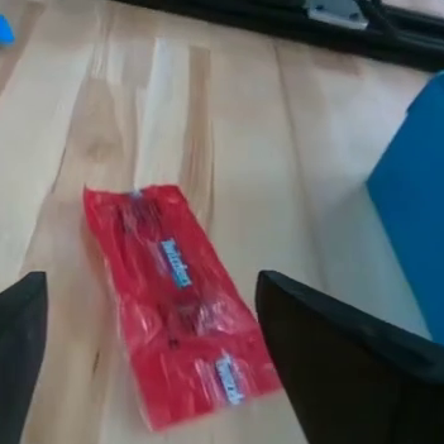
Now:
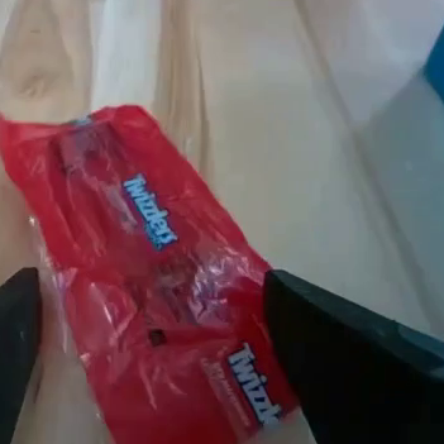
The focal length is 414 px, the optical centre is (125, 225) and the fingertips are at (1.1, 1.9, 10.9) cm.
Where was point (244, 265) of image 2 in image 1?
[233, 306]
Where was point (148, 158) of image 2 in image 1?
[178, 227]
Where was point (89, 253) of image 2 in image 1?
[136, 285]
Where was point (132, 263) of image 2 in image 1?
[162, 296]
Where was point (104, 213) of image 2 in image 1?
[147, 261]
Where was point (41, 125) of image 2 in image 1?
[109, 194]
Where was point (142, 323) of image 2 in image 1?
[165, 334]
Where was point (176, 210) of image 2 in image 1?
[193, 265]
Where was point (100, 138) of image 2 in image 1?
[148, 208]
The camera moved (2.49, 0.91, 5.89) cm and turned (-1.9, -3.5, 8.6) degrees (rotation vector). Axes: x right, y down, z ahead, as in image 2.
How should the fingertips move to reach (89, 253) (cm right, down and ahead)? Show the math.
Same point in image 1: (136, 285)
Lens distortion: small
With the camera's turn undone = (136, 285) rotated by (1.9, 3.5, -8.6) degrees = (169, 267)
Shift in x = 169 - 89 = 80 px
Pixels from centre = 169 - 125 = 44 px
Depth = (focal length * move right - pixels from centre * move ahead) / shift = (414 * 2.49 - 44 * 5.89) / 80 = (1030.86 - 259.16) / 80 = 771.7 / 80 = 9.6 cm
Right of the camera = (x - centre x) * depth / focal length = (89 - 125) * 9.6 / 414 = -0.8 cm
Down from the camera = (y - centre y) * depth / focal length = (253 - 225) * 9.6 / 414 = 0.6 cm
Offset = (right, down, depth) - fingertips = (-0.8, 0.6, 9.6) - (1.1, 1.9, 10.9) = (-1.9, -1.3, -1.3) cm
Would the fingertips close on that exact spot? maybe
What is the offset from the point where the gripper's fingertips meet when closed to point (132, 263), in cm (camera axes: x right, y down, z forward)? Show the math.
Same point in image 1: (162, 296)
Lens distortion: small
With the camera's turn undone = (162, 296) rotated by (1.9, 3.5, -8.6) degrees = (197, 274)
Shift in x = 197 - 132 = 65 px
Pixels from centre = 197 - 125 = 72 px
Depth = (focal length * move right - pixels from centre * move ahead) / shift = (414 * 2.49 - 72 * 5.89) / 65 = (1030.86 - 424.08) / 65 = 606.78 / 65 = 9.3 cm
Right of the camera = (x - centre x) * depth / focal length = (132 - 125) * 9.3 / 414 = 0.2 cm
Down from the camera = (y - centre y) * depth / focal length = (263 - 225) * 9.3 / 414 = 0.9 cm
Offset = (right, down, depth) - fingertips = (0.2, 0.9, 9.3) - (1.1, 1.9, 10.9) = (-0.9, -1.0, -1.6) cm
Would the fingertips close on that exact spot? maybe
